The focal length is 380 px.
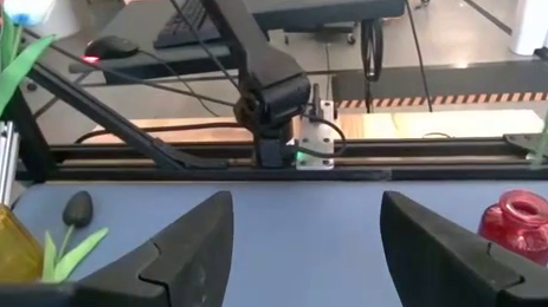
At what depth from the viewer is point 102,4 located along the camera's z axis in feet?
14.092

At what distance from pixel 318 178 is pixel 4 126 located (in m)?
0.447

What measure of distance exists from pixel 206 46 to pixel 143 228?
474mm

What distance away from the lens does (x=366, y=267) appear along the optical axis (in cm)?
41.0

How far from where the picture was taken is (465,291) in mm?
67

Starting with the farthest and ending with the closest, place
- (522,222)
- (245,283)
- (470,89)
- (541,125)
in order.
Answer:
(470,89)
(541,125)
(245,283)
(522,222)

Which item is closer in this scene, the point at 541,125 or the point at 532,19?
the point at 541,125

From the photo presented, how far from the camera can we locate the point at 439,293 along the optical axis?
0.075 m

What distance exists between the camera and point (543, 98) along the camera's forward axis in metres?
2.319

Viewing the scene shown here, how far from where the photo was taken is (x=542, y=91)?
7.874 ft

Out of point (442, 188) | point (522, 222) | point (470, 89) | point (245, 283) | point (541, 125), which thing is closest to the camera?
point (522, 222)

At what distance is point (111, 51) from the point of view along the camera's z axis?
81.2 cm

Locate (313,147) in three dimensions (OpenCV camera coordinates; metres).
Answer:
(0.057, -0.010, 0.555)

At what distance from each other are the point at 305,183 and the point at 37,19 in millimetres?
362

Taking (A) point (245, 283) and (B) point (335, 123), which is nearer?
(A) point (245, 283)

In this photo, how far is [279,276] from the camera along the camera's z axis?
411mm

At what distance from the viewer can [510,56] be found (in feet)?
9.268

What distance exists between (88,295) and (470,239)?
0.068 m

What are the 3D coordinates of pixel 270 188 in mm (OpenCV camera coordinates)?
(-5, 48, 531)

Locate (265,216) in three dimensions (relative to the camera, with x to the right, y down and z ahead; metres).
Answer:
(-0.011, 0.080, 0.487)

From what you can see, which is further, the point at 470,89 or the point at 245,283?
the point at 470,89

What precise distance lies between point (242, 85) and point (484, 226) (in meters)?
0.317

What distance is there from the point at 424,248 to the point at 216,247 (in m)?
0.045
